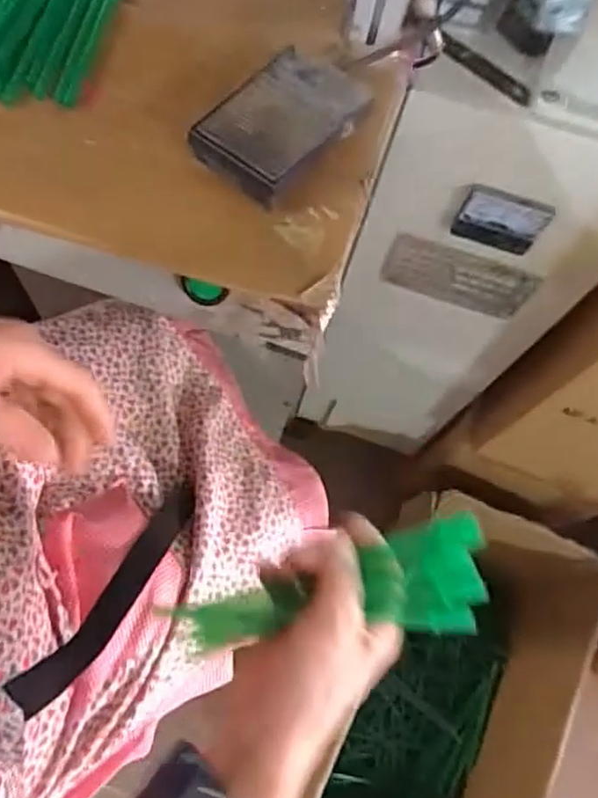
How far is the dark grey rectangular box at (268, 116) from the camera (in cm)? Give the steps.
Edge pixels: (222, 174), (343, 62)
True size ≈ 10.1 cm
Size in the image = √((343 - 222)² + (174 - 62)²) = 165 px
Focal length ≈ 650 px
Distance = focal length · true size / size in the image = 650 · 10.1 / 165 = 39.8 cm
